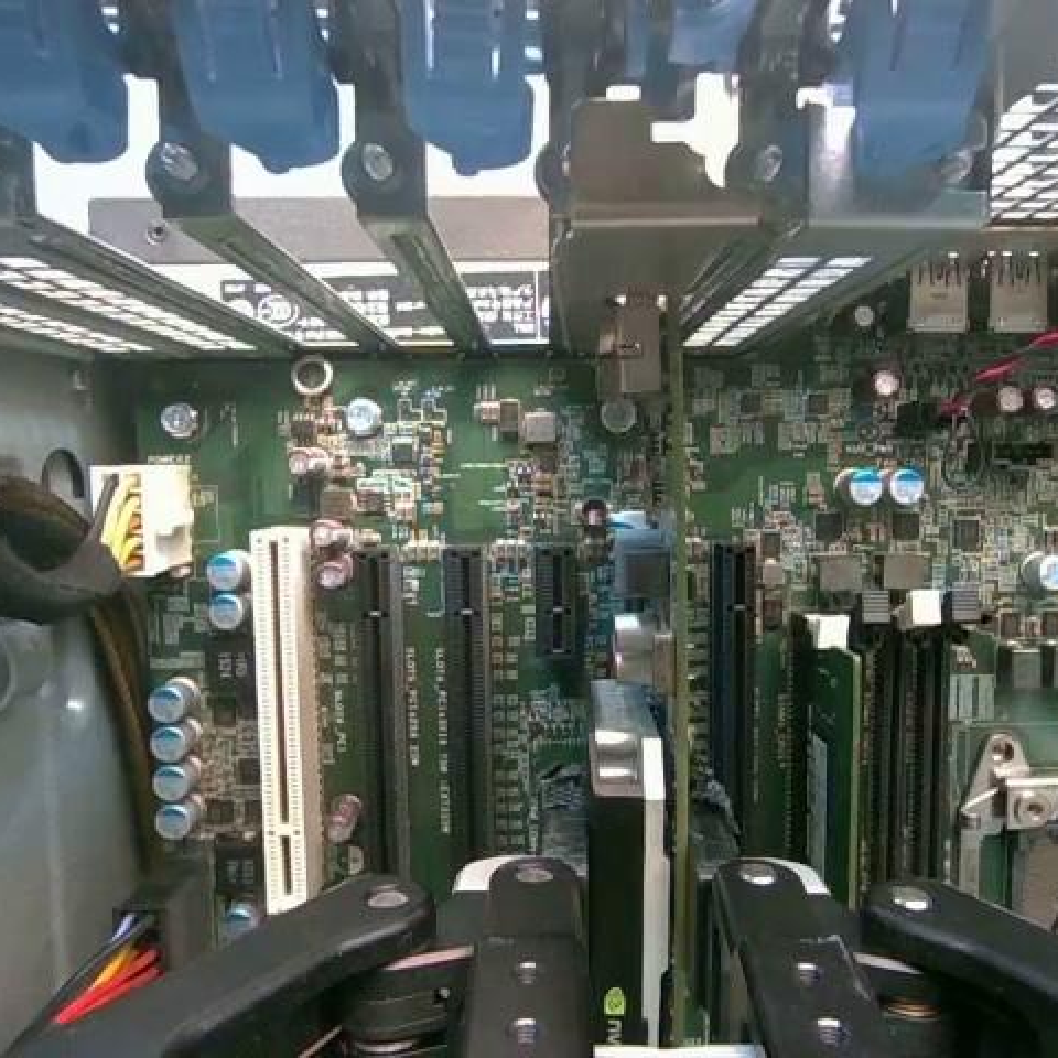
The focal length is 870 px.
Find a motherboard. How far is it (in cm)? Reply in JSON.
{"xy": [499, 474], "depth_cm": 20.2}
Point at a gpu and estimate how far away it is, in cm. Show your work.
Position in the image: (627, 827)
Opposite edges: (589, 860), (668, 860)
Span in pixels = 668 - 589 = 79 px
True span ≈ 1.2 cm
Depth = focal length · true span / span in pixels = 870 · 1.2 / 79 = 13.2 cm
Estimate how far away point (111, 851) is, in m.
0.19
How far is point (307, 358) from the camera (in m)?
0.20
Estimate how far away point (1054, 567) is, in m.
0.20
